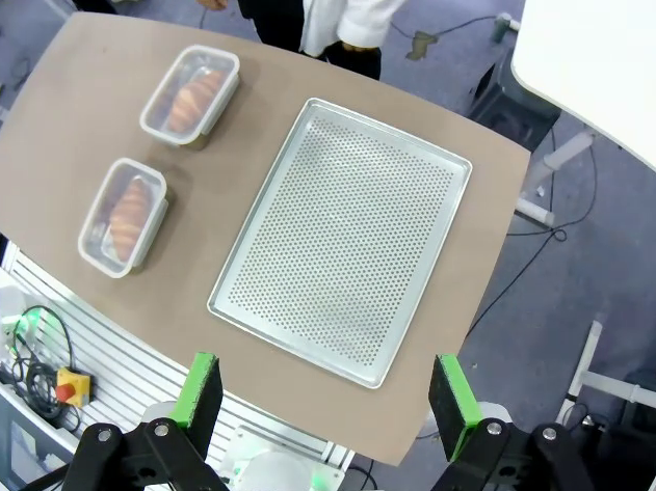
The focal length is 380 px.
What distance separates the perforated metal tray at <348, 235> from the camera? I need it in cm. Round it.

60 cm

